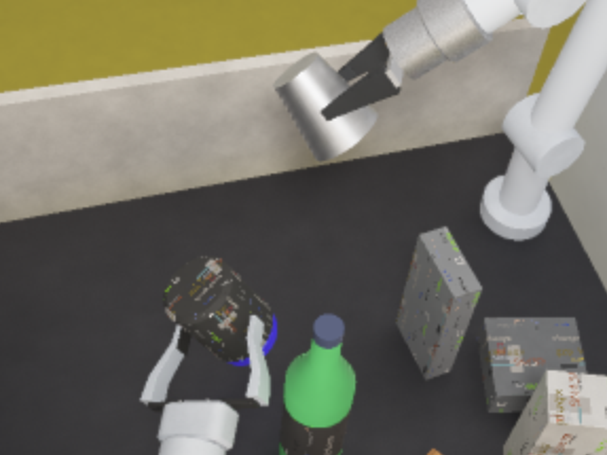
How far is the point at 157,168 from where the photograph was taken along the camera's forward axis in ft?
4.654

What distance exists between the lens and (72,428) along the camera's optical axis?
1.201 metres

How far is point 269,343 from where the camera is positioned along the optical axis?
1.124 m

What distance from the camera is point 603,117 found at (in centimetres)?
148.8

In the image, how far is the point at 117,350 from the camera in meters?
1.266

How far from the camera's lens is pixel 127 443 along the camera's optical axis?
46.95 inches

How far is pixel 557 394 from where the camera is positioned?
3.361 feet

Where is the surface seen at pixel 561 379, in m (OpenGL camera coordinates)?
(0.280, -0.165, -1.035)

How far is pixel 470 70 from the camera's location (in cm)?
143.5

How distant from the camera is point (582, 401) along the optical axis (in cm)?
102.1

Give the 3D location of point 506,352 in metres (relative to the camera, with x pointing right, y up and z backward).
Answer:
(0.262, -0.161, -1.238)

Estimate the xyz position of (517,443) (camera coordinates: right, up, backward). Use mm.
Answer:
(254, -257, -1139)
